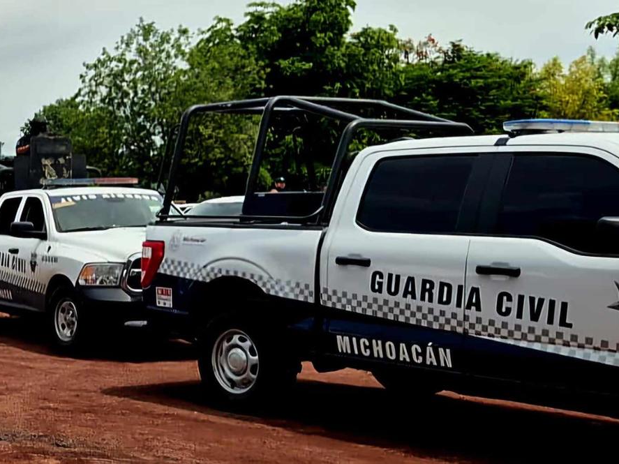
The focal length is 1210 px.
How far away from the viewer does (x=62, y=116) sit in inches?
2636

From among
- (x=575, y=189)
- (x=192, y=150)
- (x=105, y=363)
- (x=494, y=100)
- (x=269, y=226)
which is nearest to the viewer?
(x=575, y=189)

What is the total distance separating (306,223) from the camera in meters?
8.29

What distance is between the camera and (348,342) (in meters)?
7.86

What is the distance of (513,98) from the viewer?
61067mm

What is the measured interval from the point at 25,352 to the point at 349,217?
594 cm

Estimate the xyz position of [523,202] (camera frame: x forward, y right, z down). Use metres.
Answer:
(6.97, 1.23, -0.17)

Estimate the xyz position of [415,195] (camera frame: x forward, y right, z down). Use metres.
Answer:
(7.67, 0.67, -0.23)

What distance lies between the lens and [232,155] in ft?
161

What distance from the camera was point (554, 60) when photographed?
78042 millimetres

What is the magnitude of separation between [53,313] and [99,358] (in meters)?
1.06

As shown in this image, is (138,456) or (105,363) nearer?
(138,456)

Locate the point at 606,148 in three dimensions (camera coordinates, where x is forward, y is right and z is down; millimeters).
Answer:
(6657, 1643, -459)

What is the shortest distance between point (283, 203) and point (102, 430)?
2.44 meters

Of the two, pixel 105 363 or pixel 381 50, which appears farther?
pixel 381 50

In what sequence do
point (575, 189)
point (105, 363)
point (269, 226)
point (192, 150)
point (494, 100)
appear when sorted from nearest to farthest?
1. point (575, 189)
2. point (269, 226)
3. point (105, 363)
4. point (192, 150)
5. point (494, 100)

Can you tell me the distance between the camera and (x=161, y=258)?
9.47 m

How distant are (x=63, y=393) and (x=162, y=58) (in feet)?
139

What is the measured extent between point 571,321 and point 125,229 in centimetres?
776

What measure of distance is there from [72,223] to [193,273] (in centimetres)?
485

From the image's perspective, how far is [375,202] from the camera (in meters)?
7.89

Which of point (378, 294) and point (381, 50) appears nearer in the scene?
point (378, 294)

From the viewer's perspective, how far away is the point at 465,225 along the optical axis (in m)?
7.22
